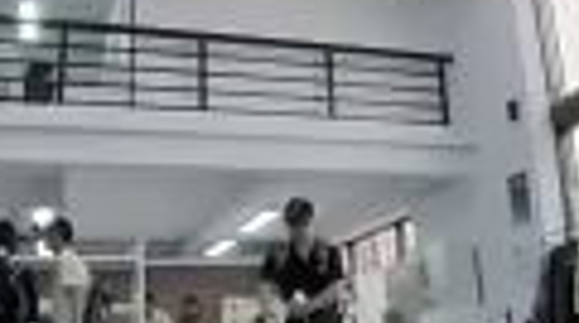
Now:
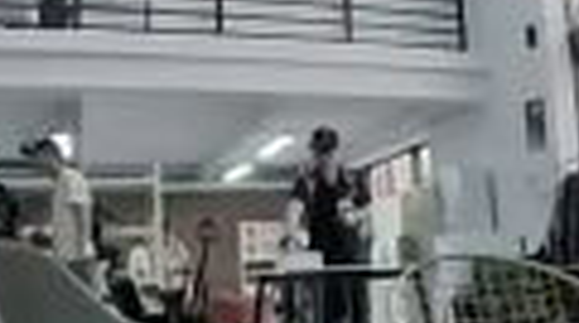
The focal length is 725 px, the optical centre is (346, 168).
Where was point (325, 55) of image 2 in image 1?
[309, 130]
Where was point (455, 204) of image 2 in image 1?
[441, 279]
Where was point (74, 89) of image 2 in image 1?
[58, 163]
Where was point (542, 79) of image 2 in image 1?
[525, 153]
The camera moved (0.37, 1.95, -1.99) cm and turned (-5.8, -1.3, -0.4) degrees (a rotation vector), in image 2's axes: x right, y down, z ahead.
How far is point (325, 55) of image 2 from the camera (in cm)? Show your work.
Match in image 1: (309, 130)
Lens distortion: small
Corrected for the turn = (309, 130) rotated by (5.8, 1.3, 0.4) degrees = (326, 56)
Shift in x = 326 − 325 = 1 px, too small to triangulate
Depth by eye ≈ 618.6 cm
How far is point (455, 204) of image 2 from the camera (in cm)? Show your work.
Match in image 1: (441, 279)
Lens distortion: small
Corrected for the turn = (441, 279) rotated by (5.8, 1.3, 0.4) degrees = (456, 206)
Shift in y = 206 − 204 = 2 px, too small to triangulate
Depth by eye ≈ 701.1 cm
